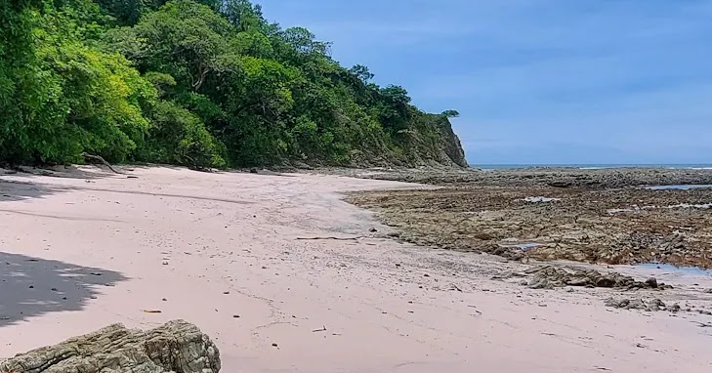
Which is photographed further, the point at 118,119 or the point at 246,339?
the point at 118,119

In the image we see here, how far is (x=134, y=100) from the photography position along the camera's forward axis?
1151 inches

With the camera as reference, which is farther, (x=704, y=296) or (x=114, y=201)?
(x=114, y=201)

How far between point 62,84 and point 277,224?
10.0 metres

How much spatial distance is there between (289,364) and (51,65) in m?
18.1

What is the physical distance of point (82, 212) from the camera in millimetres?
13251

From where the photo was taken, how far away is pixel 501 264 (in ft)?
40.3

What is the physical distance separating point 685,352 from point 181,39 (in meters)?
34.9

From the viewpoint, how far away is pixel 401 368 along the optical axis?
5.70 meters

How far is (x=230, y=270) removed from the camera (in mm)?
8747

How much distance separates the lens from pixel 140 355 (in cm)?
412

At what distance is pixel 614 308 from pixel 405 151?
56.9 metres

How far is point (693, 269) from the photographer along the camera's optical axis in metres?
13.1

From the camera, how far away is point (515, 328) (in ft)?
24.3

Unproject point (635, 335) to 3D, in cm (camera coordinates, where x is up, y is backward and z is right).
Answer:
(-151, -757, 281)

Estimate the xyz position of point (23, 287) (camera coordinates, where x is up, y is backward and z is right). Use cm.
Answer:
(-93, -629, -308)

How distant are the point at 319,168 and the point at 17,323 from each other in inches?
1710

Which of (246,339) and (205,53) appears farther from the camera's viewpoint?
(205,53)

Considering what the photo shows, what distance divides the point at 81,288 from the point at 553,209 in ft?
64.9

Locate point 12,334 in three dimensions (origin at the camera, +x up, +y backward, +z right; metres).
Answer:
(-1.04, -4.77, -2.41)

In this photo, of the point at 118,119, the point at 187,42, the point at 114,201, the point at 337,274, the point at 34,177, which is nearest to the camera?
the point at 337,274

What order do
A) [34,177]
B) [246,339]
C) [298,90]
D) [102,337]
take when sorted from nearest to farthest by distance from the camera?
1. [102,337]
2. [246,339]
3. [34,177]
4. [298,90]

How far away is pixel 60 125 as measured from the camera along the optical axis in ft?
71.8
